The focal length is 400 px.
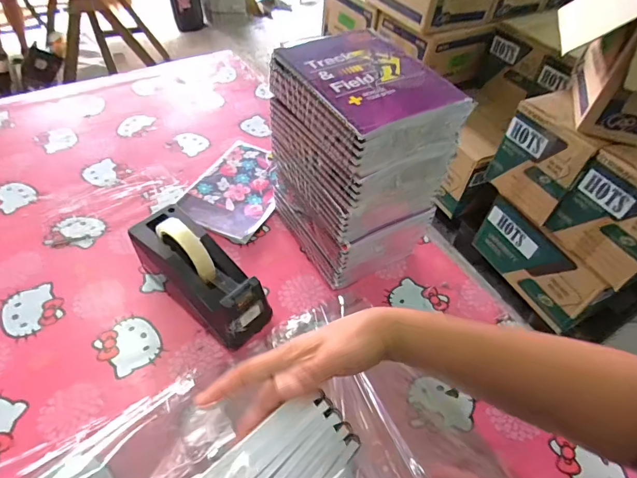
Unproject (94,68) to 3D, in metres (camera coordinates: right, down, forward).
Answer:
(-1.118, -0.853, 2.007)

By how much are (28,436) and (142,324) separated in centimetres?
16.7

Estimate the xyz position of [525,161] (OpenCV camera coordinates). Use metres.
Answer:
(0.641, -0.240, 1.242)

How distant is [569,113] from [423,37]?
0.666 m

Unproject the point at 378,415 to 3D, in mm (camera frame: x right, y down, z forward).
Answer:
(72, 211, 481)

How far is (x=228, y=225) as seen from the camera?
26.01 inches

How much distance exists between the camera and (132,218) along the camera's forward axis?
680 mm

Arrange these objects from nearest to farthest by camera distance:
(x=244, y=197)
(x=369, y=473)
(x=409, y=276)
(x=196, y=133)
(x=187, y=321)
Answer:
(x=369, y=473) → (x=187, y=321) → (x=409, y=276) → (x=244, y=197) → (x=196, y=133)

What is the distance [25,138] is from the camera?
2.642ft

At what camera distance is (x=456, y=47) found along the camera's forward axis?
5.475ft

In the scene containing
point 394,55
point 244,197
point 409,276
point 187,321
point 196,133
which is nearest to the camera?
point 394,55

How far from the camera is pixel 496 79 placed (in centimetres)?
177.9

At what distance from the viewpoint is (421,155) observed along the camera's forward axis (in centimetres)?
46.3

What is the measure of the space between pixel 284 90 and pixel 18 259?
48.1 cm

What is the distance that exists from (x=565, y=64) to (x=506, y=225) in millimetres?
622

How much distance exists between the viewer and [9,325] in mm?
537

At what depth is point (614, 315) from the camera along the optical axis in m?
1.256

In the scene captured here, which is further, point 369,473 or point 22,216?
point 22,216

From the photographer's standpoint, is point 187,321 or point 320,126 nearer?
point 320,126

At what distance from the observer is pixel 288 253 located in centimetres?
64.6

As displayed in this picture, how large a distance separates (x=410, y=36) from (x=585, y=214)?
1.029m

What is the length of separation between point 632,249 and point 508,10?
1162 millimetres

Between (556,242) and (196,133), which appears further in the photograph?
(556,242)
